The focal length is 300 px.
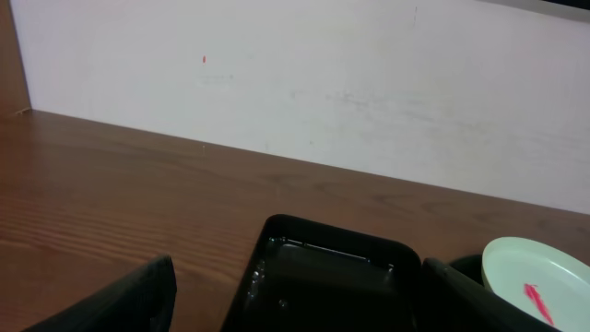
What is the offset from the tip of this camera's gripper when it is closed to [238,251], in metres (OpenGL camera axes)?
(-0.069, -0.069, -0.265)

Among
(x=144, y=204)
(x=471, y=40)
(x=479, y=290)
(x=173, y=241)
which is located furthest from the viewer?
(x=471, y=40)

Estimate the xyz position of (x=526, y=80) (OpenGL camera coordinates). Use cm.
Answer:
(39.2, 14.5, -50.3)

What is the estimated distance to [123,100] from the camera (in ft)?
1.859

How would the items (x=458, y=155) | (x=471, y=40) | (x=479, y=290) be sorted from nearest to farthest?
(x=479, y=290) < (x=471, y=40) < (x=458, y=155)

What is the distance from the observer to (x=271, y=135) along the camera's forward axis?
0.575m

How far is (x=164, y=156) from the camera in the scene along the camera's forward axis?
0.531m

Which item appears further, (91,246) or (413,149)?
(413,149)

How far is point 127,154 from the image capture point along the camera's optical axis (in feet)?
1.686

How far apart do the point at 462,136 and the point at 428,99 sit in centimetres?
10.0

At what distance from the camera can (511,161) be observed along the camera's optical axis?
568mm

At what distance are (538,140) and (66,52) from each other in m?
0.876

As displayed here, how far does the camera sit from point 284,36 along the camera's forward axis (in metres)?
0.493

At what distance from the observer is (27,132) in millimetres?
514

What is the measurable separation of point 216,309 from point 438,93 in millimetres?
482

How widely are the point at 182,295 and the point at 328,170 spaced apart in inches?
14.51

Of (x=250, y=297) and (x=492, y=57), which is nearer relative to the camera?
(x=250, y=297)

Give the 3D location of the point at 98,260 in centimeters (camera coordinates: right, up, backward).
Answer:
(-20.7, -9.9, -31.1)

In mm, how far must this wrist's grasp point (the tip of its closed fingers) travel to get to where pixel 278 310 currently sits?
223

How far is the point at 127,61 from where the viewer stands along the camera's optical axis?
532 mm

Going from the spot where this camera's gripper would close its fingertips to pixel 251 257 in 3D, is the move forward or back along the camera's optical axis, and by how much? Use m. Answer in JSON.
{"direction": "forward", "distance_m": 0.219}

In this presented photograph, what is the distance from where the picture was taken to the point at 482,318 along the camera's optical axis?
6.4cm

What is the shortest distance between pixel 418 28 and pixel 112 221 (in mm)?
525

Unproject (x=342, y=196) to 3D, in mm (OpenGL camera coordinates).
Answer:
(81, -54, -521)

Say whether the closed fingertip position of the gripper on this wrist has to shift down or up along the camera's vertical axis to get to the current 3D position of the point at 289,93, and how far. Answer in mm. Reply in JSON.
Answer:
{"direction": "up", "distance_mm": 163}

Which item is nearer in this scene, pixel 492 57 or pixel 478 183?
pixel 492 57

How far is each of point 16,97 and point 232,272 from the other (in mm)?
565
